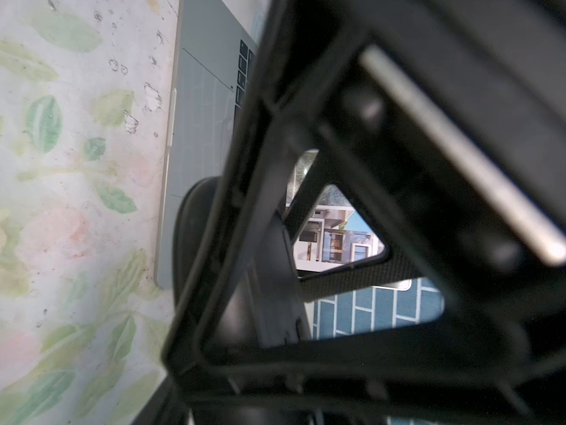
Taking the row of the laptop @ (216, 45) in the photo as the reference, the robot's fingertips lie below it.
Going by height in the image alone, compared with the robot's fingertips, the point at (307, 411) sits lower.
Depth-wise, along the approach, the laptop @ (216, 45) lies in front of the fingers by 0.29 metres.
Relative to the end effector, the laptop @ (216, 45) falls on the left.
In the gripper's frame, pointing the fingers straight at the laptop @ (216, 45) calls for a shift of 0.04 metres left and 0.13 metres up.
